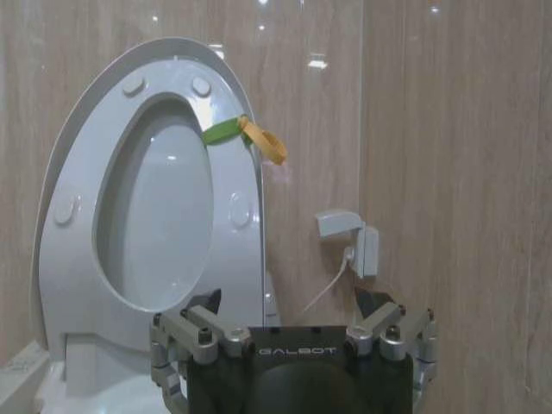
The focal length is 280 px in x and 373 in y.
Are the camera and the spot at pixel column 67, row 264 separated by more than 80 cm? no
Can you estimate how far the spot at pixel column 67, row 264 is from the spot at pixel column 205, row 79? approximately 34.4 cm
As seen in the photo, which lies farther from the camera: the spot at pixel column 529, row 47 or the spot at pixel column 431, row 26? the spot at pixel column 431, row 26
Give me the range from the camera to the spot at pixel column 257, row 151. approximately 52.1 cm
Estimate the real-world distance between the spot at pixel column 303, row 265 and the spot at pixel column 257, row 151. approximately 40.6 cm
